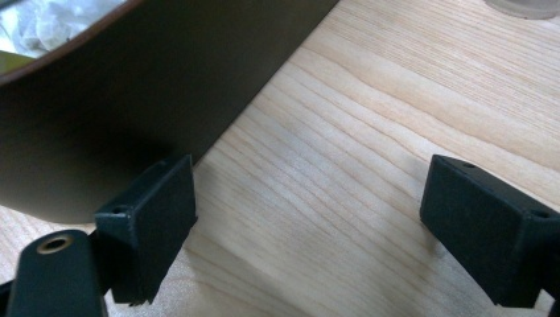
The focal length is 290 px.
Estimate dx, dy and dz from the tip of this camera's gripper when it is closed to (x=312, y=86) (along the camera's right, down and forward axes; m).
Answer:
(0.006, -0.038, 0.015)

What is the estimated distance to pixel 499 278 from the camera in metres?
0.062

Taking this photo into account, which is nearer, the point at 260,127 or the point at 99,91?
the point at 99,91

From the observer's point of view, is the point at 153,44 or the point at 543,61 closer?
the point at 153,44

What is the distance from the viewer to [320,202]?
0.337ft

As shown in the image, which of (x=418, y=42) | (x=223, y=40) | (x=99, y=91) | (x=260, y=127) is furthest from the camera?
(x=418, y=42)

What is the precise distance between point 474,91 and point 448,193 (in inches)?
2.87

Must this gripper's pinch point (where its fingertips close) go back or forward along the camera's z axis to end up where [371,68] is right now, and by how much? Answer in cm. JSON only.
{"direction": "forward", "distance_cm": 2.0}

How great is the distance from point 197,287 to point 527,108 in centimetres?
14.8

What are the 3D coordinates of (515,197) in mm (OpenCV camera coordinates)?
(52, 9, 63)

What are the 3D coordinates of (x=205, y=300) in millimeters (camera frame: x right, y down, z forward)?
(-23, 44, 88)

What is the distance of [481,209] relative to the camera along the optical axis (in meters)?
0.067

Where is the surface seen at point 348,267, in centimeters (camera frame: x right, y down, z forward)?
(2.2, 3.5, 9.2)

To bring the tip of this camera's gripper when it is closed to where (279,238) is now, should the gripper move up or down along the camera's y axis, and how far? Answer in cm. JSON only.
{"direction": "down", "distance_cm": 2.1}

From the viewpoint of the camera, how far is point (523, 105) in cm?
12.2

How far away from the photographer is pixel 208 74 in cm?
8.7

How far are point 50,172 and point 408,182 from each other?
10.9cm

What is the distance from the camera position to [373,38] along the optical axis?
142mm

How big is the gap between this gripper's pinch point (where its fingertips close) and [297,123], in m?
0.022

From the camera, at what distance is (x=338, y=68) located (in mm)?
133

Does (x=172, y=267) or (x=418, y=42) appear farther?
(x=418, y=42)

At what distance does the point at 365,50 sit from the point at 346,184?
0.233 ft

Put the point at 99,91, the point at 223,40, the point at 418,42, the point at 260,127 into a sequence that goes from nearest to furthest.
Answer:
1. the point at 99,91
2. the point at 223,40
3. the point at 260,127
4. the point at 418,42

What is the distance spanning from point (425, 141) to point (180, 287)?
0.104 metres

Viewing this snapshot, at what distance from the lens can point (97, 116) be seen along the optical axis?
63 millimetres

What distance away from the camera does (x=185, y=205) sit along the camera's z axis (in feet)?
0.268

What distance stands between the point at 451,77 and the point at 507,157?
1.68 inches
